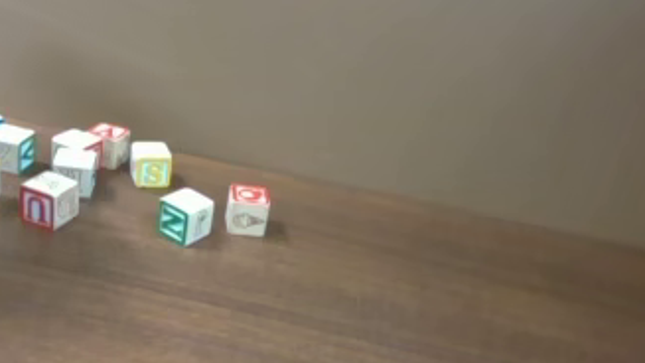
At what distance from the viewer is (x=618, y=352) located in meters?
0.468

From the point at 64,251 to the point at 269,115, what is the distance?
0.246 meters

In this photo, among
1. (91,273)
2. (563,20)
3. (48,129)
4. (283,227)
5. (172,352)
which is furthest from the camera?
(48,129)

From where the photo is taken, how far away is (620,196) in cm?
63.5

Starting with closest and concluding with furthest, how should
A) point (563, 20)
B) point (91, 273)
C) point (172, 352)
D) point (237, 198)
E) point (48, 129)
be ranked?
point (172, 352) → point (91, 273) → point (237, 198) → point (563, 20) → point (48, 129)

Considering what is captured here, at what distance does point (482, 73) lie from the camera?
0.588 meters

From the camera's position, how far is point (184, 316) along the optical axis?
15.58 inches

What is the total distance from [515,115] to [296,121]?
203mm

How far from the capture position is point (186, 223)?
464 mm

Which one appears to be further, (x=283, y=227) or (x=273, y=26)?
(x=273, y=26)

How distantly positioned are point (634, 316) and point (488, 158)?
18.8cm

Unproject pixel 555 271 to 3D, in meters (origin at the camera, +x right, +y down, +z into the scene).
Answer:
(0.199, 0.077, 0.559)

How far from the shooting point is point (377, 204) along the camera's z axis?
0.608 meters

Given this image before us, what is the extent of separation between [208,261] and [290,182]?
16.9 centimetres

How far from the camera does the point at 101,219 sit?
47.6 cm

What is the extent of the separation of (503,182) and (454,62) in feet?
0.432

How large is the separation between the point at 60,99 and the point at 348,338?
37.8 centimetres

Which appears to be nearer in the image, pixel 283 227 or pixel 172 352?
pixel 172 352

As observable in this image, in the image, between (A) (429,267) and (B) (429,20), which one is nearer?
(A) (429,267)

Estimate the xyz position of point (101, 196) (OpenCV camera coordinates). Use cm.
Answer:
(-17.9, 1.2, 50.7)

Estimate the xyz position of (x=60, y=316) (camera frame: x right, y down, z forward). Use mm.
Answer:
(-156, 80, 371)

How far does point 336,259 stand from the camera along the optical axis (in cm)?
50.0

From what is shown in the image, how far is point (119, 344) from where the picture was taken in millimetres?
361
